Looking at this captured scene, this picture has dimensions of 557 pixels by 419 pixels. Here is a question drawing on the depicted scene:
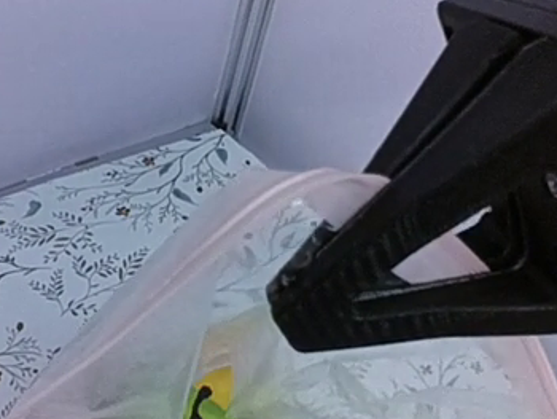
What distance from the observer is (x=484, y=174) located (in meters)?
0.093

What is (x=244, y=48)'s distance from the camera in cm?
66.8

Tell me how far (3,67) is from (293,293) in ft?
1.479

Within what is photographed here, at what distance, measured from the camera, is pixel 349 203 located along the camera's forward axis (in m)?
0.107

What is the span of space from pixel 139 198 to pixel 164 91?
15.4 cm

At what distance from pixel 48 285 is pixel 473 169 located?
42.3 centimetres

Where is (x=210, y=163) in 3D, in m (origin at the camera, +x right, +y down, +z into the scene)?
(-0.080, -0.054, 0.635)

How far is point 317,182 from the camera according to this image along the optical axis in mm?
104

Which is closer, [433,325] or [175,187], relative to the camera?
[433,325]

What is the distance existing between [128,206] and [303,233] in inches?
17.97

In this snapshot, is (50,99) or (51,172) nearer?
(50,99)

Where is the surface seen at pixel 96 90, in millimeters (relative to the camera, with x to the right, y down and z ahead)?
(-195, -129, 552)

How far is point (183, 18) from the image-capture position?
58.4cm

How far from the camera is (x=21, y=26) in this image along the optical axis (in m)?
0.436

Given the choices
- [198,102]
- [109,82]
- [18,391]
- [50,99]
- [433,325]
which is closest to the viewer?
[433,325]

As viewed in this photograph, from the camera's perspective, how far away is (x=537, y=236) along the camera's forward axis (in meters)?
0.111

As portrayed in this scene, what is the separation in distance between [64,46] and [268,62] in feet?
0.896

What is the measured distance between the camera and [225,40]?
660 millimetres

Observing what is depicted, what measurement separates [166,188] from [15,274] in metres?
0.198

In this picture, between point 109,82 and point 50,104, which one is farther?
point 109,82

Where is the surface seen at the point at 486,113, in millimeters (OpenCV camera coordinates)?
(39, -18, 96)

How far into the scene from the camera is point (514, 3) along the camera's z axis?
0.364 ft

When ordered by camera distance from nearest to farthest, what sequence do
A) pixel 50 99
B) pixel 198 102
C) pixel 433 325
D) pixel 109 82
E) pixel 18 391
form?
pixel 433 325, pixel 18 391, pixel 50 99, pixel 109 82, pixel 198 102
